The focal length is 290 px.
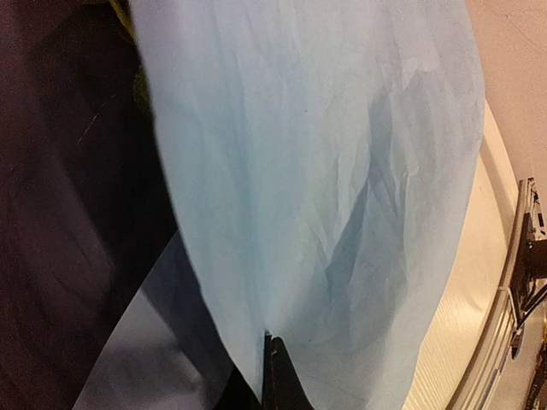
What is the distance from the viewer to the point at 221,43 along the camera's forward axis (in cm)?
13.2

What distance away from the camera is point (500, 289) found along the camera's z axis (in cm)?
28.7

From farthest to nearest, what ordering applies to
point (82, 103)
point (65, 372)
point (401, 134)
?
point (401, 134) → point (82, 103) → point (65, 372)

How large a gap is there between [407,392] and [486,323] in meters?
0.18

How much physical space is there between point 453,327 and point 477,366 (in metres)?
0.09

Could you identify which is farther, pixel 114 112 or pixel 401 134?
pixel 401 134

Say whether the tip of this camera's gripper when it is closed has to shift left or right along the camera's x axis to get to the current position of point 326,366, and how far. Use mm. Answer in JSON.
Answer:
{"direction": "right", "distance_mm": 34}

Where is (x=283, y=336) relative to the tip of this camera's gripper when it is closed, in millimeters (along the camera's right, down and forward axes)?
(8, 17, 42)

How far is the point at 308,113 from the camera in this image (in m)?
0.16

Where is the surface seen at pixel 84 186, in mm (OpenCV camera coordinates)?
(-73, -5, 102)

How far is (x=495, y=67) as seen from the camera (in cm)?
36.6

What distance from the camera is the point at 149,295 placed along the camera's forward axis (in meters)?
0.11

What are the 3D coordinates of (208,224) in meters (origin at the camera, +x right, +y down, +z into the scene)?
(-0.025, 0.011, 0.124)

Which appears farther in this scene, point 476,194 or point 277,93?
point 476,194

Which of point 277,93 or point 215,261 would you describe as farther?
point 277,93

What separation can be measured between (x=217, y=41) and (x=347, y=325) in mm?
175

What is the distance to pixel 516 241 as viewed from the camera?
1.106 ft

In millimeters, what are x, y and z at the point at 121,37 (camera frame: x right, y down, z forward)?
(-72, -81, 117)

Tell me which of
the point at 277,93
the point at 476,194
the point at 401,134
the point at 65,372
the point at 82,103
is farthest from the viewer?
the point at 476,194

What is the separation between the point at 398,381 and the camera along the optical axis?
0.563 ft

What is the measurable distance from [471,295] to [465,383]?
97 millimetres

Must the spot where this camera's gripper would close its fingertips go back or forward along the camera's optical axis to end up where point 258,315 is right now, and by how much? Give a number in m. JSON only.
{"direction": "forward", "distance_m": 0.034}

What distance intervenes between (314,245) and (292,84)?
0.09 m

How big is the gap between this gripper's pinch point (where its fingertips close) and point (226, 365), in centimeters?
3.7

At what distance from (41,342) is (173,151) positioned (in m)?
0.10

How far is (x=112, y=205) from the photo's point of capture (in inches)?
4.20

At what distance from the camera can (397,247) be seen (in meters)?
0.19
